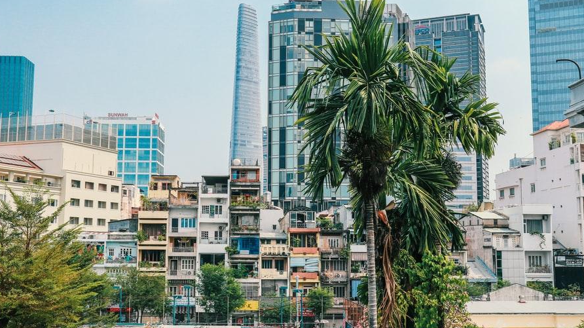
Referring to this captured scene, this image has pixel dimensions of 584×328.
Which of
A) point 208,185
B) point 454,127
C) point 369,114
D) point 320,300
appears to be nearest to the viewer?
point 369,114

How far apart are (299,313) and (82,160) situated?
30119mm

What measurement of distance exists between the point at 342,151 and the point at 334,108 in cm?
105

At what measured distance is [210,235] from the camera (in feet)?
178

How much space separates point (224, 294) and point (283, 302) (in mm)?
4943

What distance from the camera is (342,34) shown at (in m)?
13.6

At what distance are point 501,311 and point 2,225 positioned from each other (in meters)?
24.6

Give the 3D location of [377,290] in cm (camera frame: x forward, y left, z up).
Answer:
(1566, -217, -320)

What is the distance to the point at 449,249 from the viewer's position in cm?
1781

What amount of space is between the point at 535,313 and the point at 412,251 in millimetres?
19715

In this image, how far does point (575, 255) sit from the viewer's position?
54.7 m

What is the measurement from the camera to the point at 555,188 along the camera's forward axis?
60365 mm

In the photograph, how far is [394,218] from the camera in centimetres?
1581

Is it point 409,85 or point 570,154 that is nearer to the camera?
point 409,85

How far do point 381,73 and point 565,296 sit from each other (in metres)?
41.4

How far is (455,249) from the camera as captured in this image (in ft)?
54.9

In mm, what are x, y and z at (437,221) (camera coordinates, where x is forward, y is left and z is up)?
(14875, -3502, -1385)

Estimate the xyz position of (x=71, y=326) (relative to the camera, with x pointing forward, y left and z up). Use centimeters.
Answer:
(2886, 1033, -762)

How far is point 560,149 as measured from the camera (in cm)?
5963

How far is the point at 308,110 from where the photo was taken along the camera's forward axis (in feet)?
46.5

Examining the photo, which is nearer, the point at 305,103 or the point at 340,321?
the point at 305,103

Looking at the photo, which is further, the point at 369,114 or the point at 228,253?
the point at 228,253

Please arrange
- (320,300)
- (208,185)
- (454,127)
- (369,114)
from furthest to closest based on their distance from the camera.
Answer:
(208,185) > (320,300) > (454,127) > (369,114)
